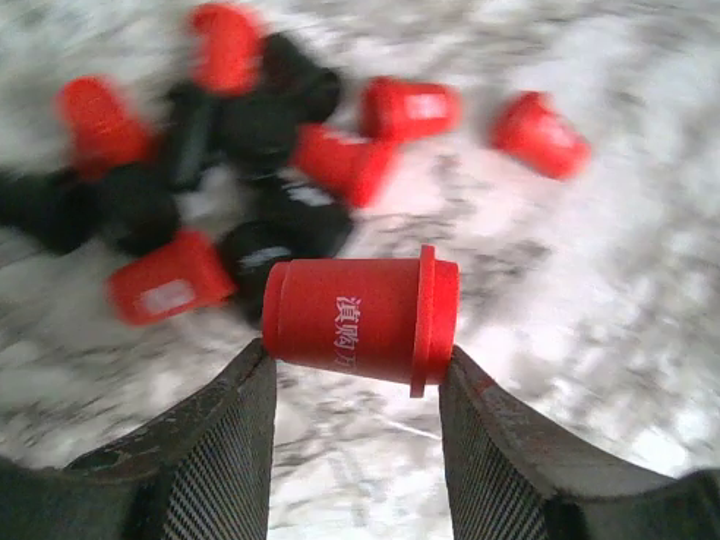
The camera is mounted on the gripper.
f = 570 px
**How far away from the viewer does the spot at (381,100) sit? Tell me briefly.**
Somewhere near 27.0 cm.

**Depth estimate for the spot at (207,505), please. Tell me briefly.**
Approximately 7.9 cm.

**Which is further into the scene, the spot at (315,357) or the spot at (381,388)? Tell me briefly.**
The more distant is the spot at (381,388).

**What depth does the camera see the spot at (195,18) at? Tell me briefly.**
Maybe 26.7 cm.

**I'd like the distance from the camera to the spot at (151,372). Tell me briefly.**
Estimated at 24.5 cm.

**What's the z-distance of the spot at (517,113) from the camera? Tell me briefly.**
Estimated at 28.8 cm.

